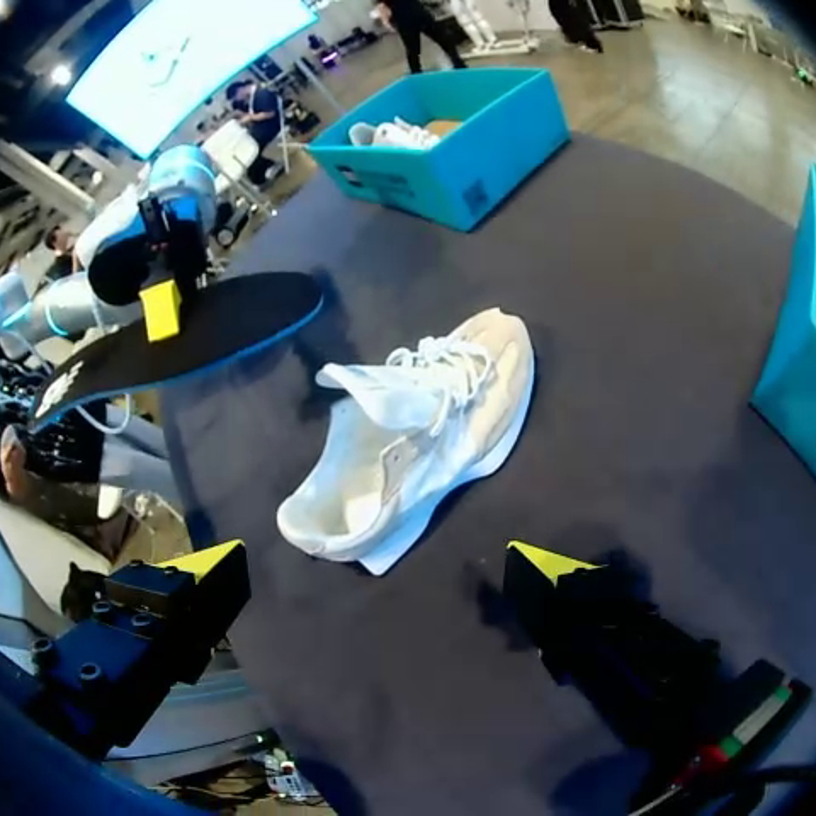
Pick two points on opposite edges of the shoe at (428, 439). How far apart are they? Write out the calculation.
True size ≈ 15.8 cm
Edge pixels: (331, 410), (502, 462)
Size in pixels = √((502 − 331)² + (462 − 410)²) = 179 px
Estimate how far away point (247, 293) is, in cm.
22.5
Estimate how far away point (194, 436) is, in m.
0.615
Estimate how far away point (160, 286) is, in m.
0.196
